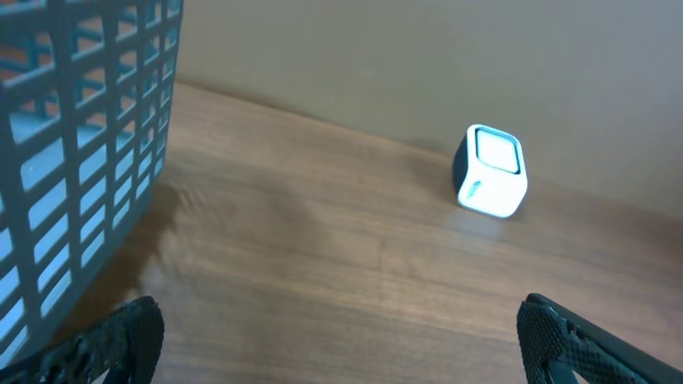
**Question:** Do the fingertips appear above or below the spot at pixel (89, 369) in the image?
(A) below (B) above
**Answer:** (B)

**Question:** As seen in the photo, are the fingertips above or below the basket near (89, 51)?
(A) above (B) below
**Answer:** (B)

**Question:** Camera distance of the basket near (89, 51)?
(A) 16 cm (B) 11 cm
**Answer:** (A)

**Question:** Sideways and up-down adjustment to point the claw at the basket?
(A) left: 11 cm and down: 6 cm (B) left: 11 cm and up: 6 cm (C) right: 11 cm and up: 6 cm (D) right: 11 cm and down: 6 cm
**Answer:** (B)

